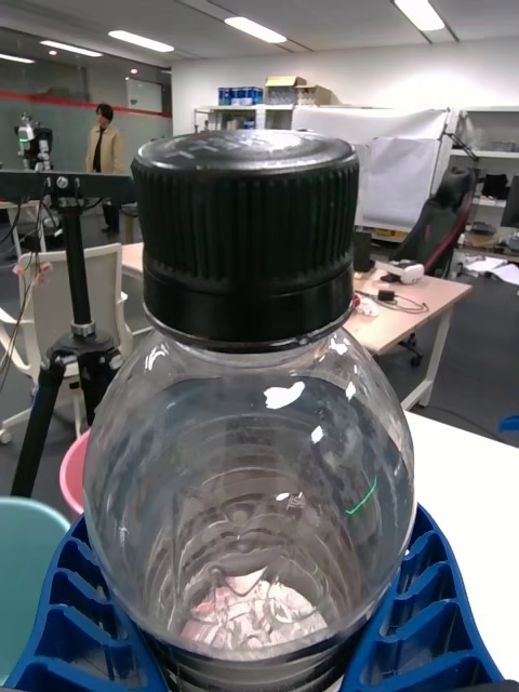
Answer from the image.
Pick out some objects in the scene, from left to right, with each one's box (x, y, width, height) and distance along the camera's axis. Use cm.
1. white office chair: [0, 243, 133, 200]; 174.4 cm
2. black tripod: [11, 177, 110, 319]; 80.9 cm
3. pink bucket: [59, 430, 31, 88]; 38.1 cm
4. wooden desk: [122, 243, 349, 167]; 149.9 cm
5. cardboard box: [295, 85, 37, 21]; 633.9 cm
6. black monitor: [354, 230, 20, 42]; 224.2 cm
7. black gaming chair: [392, 168, 85, 199]; 271.5 cm
8. white shelf: [451, 149, 68, 11]; 536.5 cm
9. white shelf: [474, 198, 32, 11]; 549.9 cm

